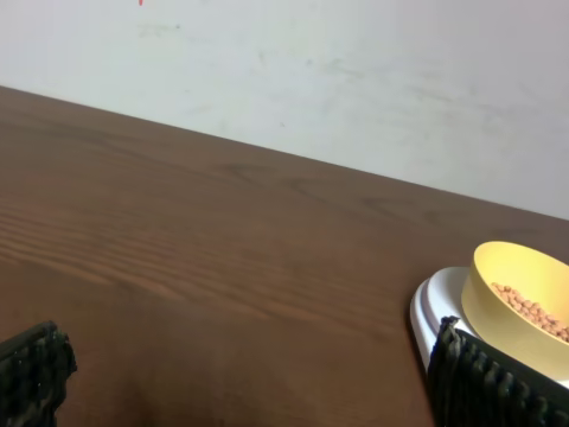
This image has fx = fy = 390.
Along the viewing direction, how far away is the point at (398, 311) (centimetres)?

37.3 cm

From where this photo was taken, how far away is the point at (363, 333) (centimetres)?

33.6 cm

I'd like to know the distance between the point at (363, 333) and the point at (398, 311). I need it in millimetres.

55 mm

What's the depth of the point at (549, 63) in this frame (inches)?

21.8 in

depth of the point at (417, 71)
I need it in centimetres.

55.8 cm

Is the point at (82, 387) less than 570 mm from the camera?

yes

